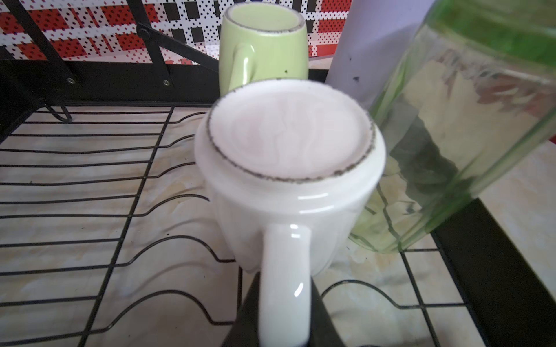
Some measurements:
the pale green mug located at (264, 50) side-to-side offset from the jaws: 0.4 in left
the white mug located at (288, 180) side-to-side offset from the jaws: 0.1 in right
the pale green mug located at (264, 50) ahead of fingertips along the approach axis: 3.2 in
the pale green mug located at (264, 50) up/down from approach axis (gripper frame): 3.8 in up
